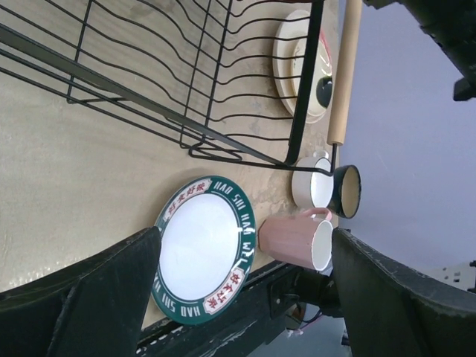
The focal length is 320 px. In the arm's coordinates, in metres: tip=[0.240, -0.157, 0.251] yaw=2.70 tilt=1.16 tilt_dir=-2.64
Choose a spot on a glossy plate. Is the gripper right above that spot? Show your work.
Glossy plate: at (204, 222)
Where the gripper would land: (40, 204)
Error right in the picture ~ 0.202 m
Error up in the picture ~ -0.037 m
Picture right, in the arm's axes = (cos(yaw), sin(yaw)) = (cos(2.70), sin(2.70)) = (-0.904, 0.427)
Picture up, in the arm's axes = (-sin(yaw), cos(yaw)) = (-0.427, -0.904)
Move = error right * picture right + error up * picture up = 0.202 * (-0.904, 0.427) + (-0.037) * (-0.427, -0.904) = (-0.167, 0.120) m
Target = tip + move = (0.240, -0.157) + (-0.167, 0.120) = (0.073, -0.037) m
Distance to move = sqrt((-0.167)**2 + 0.120**2) = 0.206 m
Lined up (within 0.02 m)? 0.206 >= 0.02, so no
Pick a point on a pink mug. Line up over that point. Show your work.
Pink mug: at (294, 237)
Where the gripper would land: (40, 204)
Error right in the picture ~ 0.330 m
Error up in the picture ~ -0.069 m
Picture right, in the arm's axes = (cos(yaw), sin(yaw)) = (cos(2.70), sin(2.70)) = (-0.904, 0.427)
Picture up, in the arm's axes = (-sin(yaw), cos(yaw)) = (-0.427, -0.904)
Move = error right * picture right + error up * picture up = 0.330 * (-0.904, 0.427) + (-0.069) * (-0.427, -0.904) = (-0.269, 0.203) m
Target = tip + move = (0.240, -0.157) + (-0.269, 0.203) = (-0.029, 0.046) m
Distance to move = sqrt((-0.269)**2 + 0.203**2) = 0.337 m
Lined up before the move (within 0.02 m)? 0.337 >= 0.02, so no
